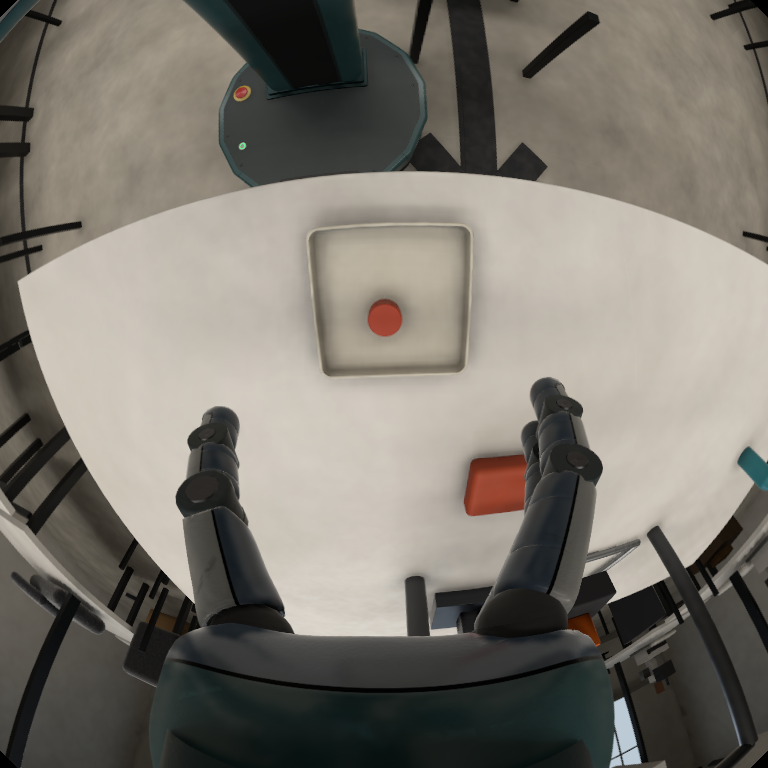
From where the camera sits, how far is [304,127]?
566 mm

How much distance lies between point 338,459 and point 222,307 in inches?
8.06

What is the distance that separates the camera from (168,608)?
254.5cm

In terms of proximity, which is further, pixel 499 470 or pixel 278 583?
pixel 278 583

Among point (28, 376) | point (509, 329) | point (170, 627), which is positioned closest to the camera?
point (509, 329)

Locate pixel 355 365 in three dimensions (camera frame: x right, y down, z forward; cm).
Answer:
(-2.6, -1.7, 29.2)

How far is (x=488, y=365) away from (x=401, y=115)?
2.162ft

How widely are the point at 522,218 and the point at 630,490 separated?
46.5cm

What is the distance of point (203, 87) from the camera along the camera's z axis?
0.626 meters

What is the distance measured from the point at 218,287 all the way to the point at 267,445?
7.15 inches

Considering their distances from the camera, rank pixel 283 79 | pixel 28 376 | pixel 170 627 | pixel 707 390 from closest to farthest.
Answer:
pixel 707 390 < pixel 283 79 < pixel 28 376 < pixel 170 627

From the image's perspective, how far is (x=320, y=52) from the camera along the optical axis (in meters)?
0.359

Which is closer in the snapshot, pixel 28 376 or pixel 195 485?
pixel 195 485

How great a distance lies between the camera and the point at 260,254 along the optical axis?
25.0 centimetres

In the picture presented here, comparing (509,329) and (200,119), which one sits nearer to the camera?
(509,329)

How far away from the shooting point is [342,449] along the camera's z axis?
0.346 m

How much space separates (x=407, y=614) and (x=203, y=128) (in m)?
1.414

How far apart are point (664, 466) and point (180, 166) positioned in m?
1.522

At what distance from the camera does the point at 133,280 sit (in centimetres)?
25.1

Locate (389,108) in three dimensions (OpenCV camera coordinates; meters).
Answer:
(0.013, -0.638, 0.548)

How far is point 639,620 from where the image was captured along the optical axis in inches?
34.36

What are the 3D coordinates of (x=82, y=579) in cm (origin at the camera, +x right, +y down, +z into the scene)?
(-436.6, 283.1, 250.0)

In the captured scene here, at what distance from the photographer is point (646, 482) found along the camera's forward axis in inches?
15.62
